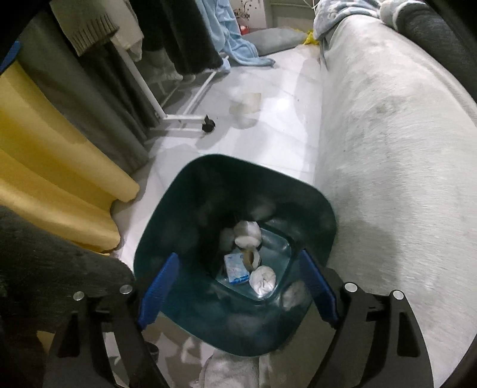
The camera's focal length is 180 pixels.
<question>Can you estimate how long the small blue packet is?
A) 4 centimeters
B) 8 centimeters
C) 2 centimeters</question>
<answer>B)</answer>
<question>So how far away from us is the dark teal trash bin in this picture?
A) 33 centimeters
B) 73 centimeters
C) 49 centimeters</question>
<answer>A)</answer>
